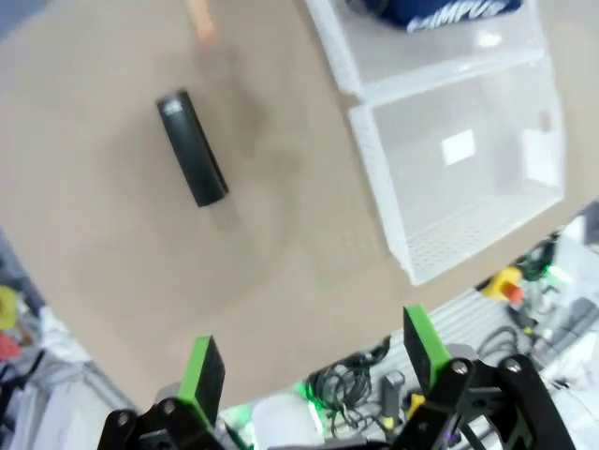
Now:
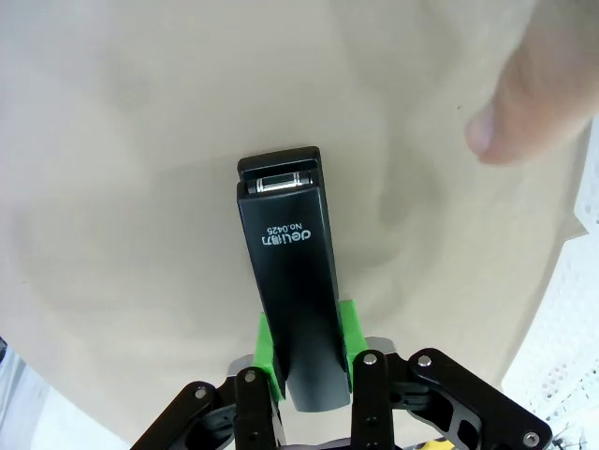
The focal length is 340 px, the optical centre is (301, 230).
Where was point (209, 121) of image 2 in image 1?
[144, 87]
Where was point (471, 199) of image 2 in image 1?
[265, 95]
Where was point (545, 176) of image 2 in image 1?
[306, 74]
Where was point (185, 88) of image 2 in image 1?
[134, 77]
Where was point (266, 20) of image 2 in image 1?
[159, 47]
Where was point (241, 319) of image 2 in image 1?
[171, 191]
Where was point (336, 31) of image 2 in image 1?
[183, 44]
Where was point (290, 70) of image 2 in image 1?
[170, 62]
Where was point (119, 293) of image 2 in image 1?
[108, 189]
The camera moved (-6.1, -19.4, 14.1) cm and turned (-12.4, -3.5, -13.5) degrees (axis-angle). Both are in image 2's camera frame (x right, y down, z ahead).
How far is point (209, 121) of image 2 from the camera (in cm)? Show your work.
In image 1: (144, 87)
Lens distortion: too large to triangulate
Depth ≈ 12.3 cm
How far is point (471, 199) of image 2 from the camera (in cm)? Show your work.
In image 1: (265, 95)
Lens distortion: too large to triangulate
Depth ≈ 15.3 cm
